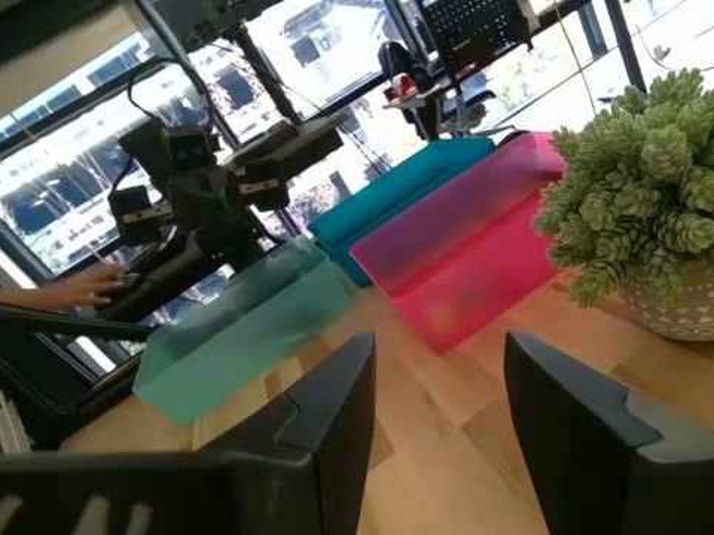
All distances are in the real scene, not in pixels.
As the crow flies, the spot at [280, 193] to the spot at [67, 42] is 3.1 m.
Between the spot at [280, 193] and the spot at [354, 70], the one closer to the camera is the spot at [280, 193].
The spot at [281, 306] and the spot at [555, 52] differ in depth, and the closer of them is the spot at [281, 306].
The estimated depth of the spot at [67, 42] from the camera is 3.0 m.
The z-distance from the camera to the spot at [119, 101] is 3.1 m.
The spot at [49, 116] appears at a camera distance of 3.0 m.
